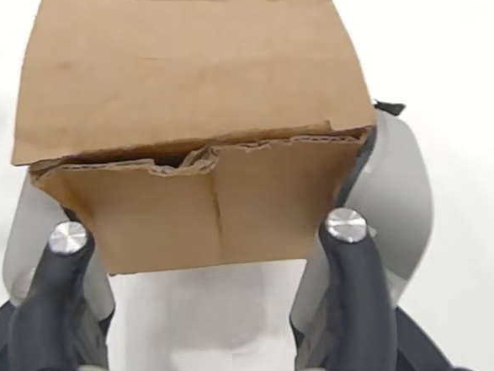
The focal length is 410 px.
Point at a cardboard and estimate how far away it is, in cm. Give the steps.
Position in the image: (196, 109)
Edges: (16, 124), (367, 91)
Apparent size = √((367 - 16)² + (124 - 91)²) = 353 px
Actual size ≈ 8.3 cm
Depth = focal length × actual size / apparent size = 410 × 8.3 / 353 = 9.6 cm
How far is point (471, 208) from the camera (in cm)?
20.1
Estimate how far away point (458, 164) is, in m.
0.219
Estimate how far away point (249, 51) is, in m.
0.105
